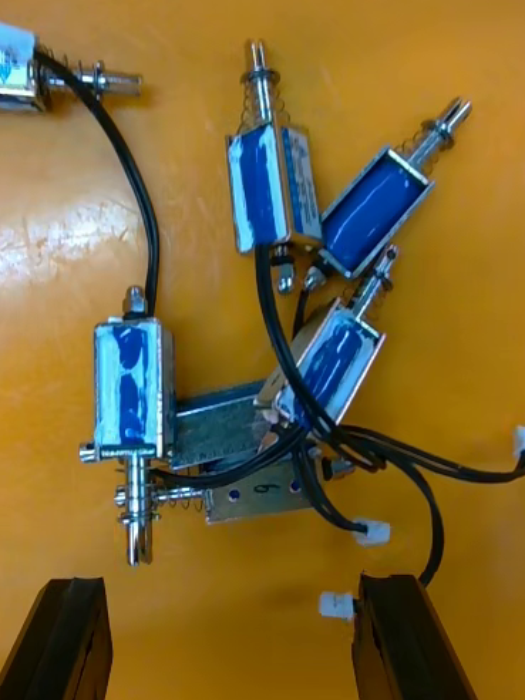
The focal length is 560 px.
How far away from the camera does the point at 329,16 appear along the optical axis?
136mm

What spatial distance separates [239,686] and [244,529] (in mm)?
47

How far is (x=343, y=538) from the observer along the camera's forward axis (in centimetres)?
15.7

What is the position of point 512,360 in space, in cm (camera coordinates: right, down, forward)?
(6.7, 0.3, 15.3)

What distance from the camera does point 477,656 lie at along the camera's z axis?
0.166 metres

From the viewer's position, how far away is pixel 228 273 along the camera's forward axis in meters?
0.143

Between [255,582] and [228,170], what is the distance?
111 millimetres

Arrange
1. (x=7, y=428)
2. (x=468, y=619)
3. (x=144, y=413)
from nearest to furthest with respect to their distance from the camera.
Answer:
(x=144, y=413) → (x=7, y=428) → (x=468, y=619)

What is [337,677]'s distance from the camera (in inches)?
6.41

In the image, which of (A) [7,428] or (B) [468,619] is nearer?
(A) [7,428]

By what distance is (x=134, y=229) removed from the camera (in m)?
0.139

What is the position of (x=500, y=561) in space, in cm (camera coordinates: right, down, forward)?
(6.7, 6.0, 16.2)

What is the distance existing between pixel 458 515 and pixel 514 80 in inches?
4.60

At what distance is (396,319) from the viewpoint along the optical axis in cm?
14.9

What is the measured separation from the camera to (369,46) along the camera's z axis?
0.138 meters

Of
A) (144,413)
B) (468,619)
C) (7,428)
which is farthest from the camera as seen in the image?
(468,619)

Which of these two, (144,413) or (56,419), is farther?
(56,419)

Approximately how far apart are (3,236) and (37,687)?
102 mm

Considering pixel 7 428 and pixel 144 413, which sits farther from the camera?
pixel 7 428

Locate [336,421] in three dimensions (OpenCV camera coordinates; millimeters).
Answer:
(16, 16, 126)

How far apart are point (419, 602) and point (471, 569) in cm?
7.8

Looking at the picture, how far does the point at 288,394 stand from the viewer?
0.399 feet

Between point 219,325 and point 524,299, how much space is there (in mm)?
81
